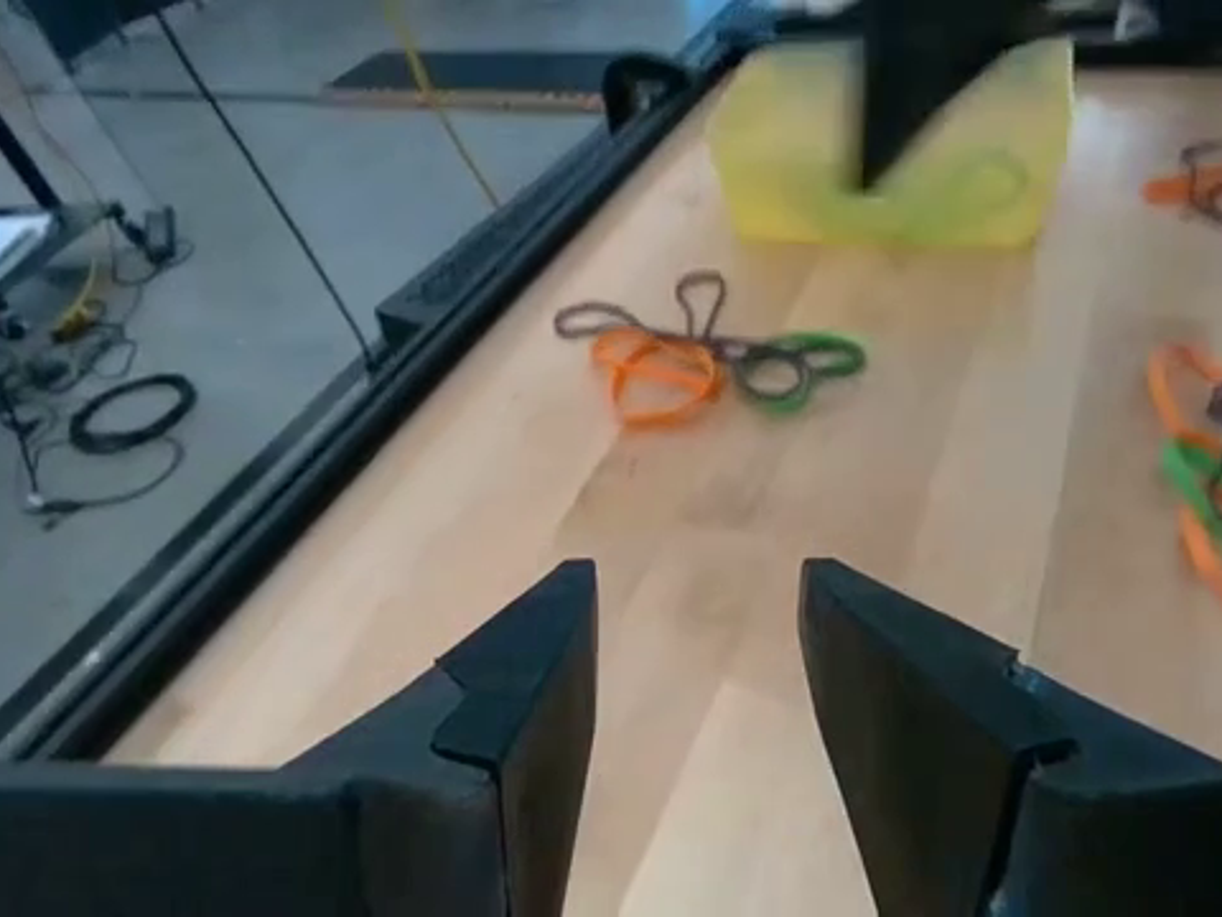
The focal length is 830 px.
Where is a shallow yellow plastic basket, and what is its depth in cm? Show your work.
Pixel: (966, 192)
Edges: (711, 142), (1067, 142)
Span in pixels = 1067 - 711 = 356 px
Physical span ≈ 17.8 cm
Distance = focal length × physical span / span in pixels = 830 × 17.8 / 356 = 41.5 cm
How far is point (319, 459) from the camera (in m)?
0.392
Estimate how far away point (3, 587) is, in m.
1.662
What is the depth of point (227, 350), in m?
2.154
